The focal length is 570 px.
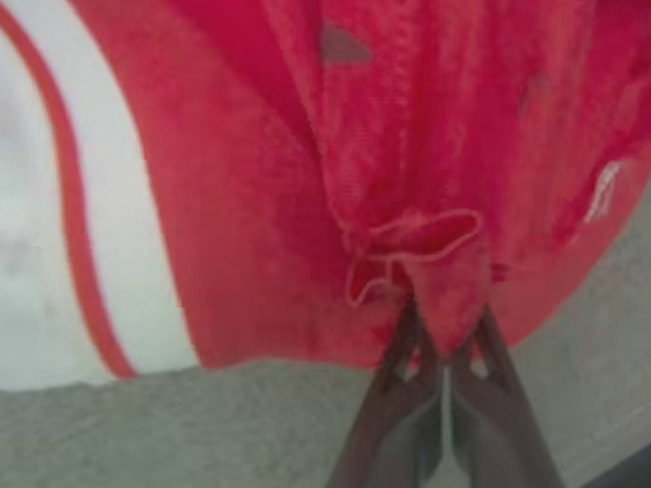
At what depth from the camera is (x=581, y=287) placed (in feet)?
0.44

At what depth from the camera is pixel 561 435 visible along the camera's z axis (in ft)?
0.47

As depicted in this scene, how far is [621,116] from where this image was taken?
127 millimetres

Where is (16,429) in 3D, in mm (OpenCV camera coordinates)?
(-63, 39, 135)

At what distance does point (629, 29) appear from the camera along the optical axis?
12.3cm

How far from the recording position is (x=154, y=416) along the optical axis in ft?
0.44

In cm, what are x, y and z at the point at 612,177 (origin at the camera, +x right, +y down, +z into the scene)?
(6.8, -1.7, 12.5)

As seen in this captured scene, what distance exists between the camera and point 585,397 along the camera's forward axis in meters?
0.14

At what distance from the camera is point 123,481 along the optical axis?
0.442 ft

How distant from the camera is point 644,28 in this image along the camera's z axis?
0.405 feet

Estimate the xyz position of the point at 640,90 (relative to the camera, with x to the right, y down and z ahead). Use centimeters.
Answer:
(7.6, -3.9, 12.7)

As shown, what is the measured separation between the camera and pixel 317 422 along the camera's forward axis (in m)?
0.14

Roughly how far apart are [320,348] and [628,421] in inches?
3.54
